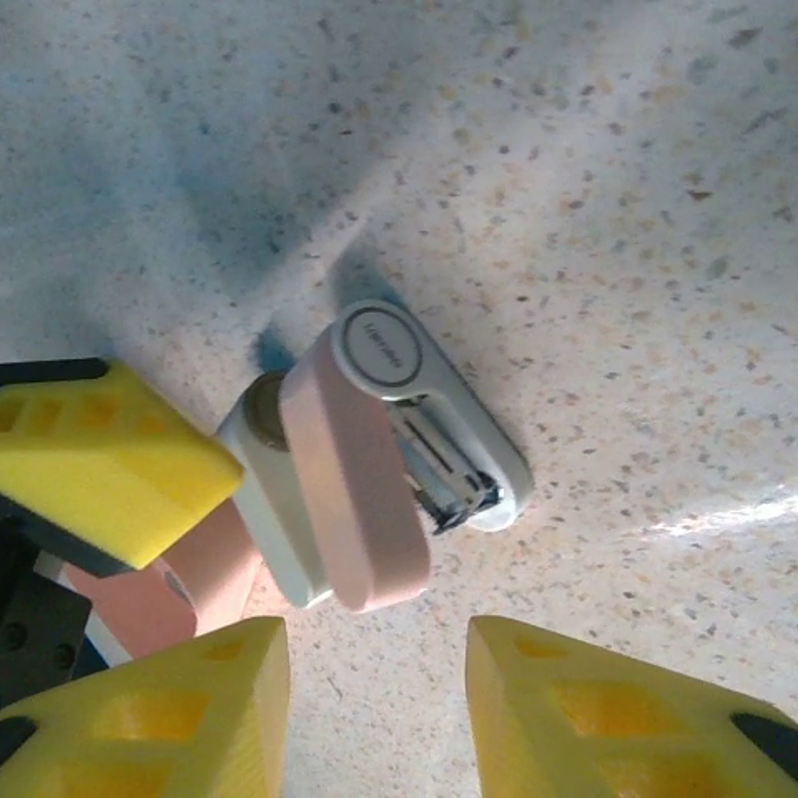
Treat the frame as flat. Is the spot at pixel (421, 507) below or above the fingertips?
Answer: In the frame, the spot at pixel (421, 507) is above the fingertips.
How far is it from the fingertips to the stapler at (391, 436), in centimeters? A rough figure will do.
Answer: Distance is 6 centimeters.
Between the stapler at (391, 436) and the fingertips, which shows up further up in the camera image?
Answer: The stapler at (391, 436) is further up in the camera image.
